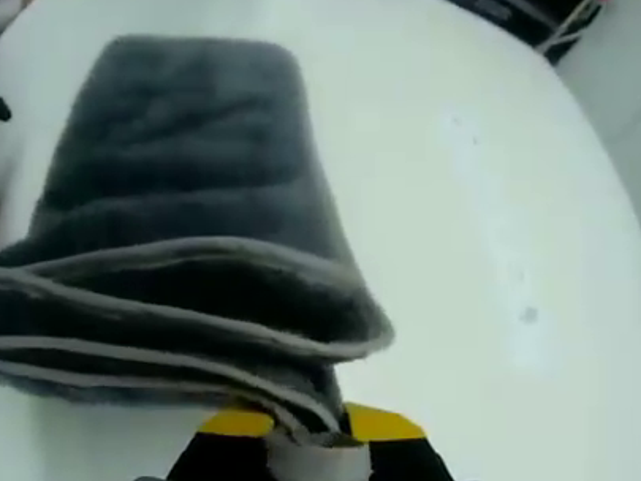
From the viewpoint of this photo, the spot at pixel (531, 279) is 28.5 cm away.
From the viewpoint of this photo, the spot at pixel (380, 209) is 25.7 cm away.
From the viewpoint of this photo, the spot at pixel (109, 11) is 27.5 cm away.
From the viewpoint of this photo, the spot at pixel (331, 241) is 22.8 cm away.
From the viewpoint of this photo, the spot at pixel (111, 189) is 18.5 cm away.
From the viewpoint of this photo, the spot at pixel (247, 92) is 25.1 cm away.
